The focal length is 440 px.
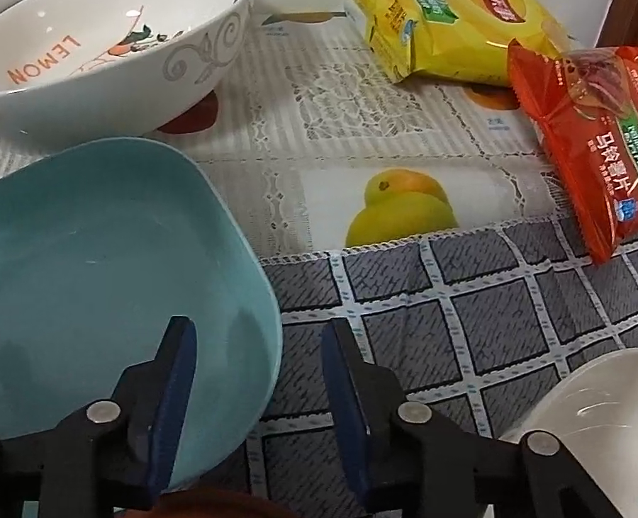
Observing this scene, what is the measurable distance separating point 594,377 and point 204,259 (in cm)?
14.1

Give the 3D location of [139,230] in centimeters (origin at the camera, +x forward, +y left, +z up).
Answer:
(17.1, 7.4, 1.1)

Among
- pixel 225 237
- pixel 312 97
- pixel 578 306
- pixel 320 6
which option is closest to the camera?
pixel 225 237

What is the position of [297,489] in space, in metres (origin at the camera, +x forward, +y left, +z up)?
(0.129, 0.005, -0.076)

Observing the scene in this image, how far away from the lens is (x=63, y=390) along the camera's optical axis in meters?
0.136

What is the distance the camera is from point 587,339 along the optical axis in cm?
16.5

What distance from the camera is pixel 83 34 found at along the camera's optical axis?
250mm

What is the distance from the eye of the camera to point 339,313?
16.7 cm

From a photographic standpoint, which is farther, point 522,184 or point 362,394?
point 522,184

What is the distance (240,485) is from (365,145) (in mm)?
175

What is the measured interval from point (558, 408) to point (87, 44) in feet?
1.087

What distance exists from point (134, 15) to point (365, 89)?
0.175 metres

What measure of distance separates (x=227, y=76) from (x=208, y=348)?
184mm

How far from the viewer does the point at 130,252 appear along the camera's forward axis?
6.57 inches

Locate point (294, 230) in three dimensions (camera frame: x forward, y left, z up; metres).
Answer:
(0.185, 0.010, 0.012)

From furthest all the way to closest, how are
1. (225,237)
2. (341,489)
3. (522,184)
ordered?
(522,184)
(225,237)
(341,489)

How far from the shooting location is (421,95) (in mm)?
262

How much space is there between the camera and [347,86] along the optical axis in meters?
0.257

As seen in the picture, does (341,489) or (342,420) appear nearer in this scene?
(342,420)

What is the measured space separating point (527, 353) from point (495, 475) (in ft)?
0.350

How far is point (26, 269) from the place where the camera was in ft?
0.515

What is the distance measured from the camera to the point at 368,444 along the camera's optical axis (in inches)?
2.97
